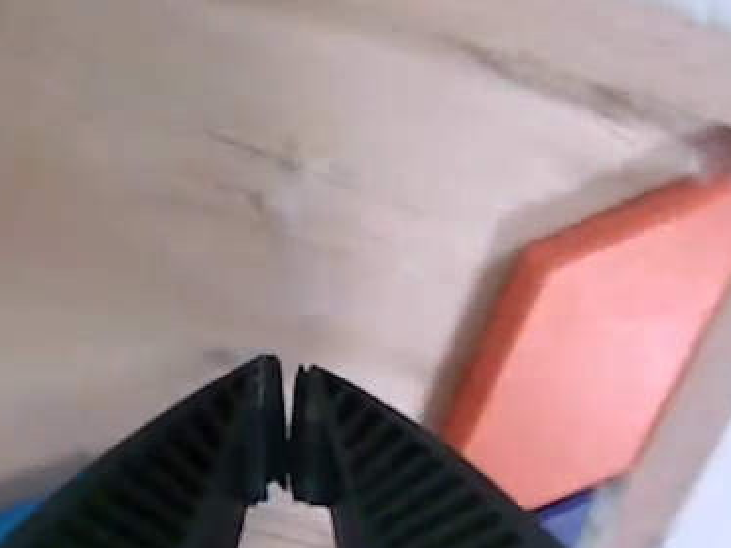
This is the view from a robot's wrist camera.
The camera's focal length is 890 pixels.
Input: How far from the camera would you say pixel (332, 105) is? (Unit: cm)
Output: 10.8 cm
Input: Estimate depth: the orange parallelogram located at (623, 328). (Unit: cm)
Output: 11.3 cm
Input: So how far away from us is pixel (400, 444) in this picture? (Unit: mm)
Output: 105 mm
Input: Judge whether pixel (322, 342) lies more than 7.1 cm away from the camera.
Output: yes
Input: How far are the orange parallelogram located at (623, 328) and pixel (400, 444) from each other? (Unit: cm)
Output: 3.2 cm
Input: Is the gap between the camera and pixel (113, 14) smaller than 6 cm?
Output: no
